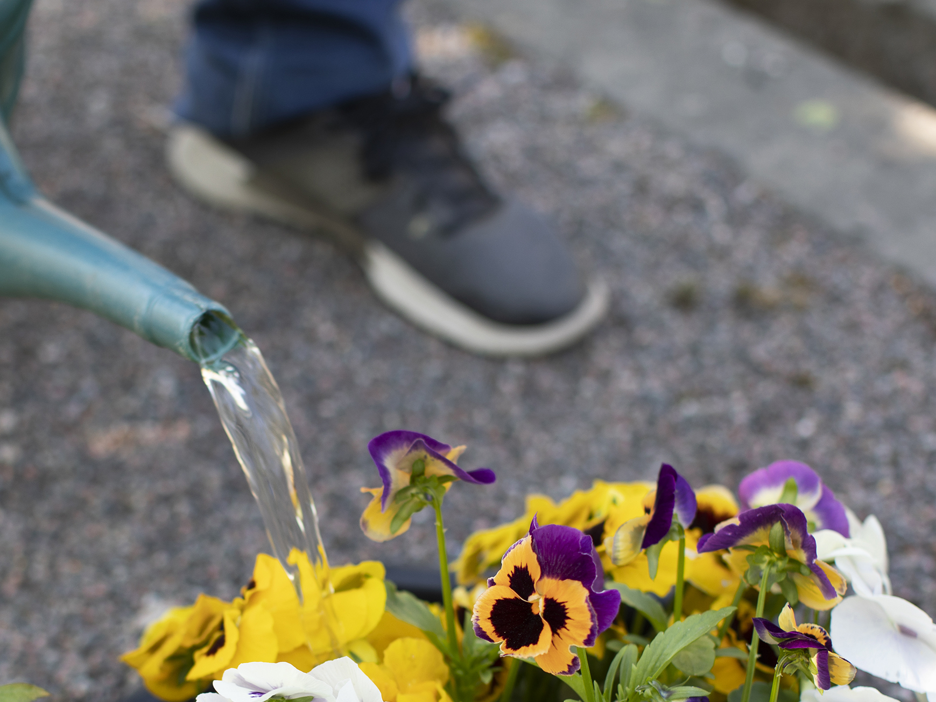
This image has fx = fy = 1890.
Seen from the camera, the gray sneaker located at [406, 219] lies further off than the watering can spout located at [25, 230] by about 304 mm.
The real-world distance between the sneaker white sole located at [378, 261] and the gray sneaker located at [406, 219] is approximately 35 mm.
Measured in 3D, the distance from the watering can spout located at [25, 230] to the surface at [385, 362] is 322 mm.
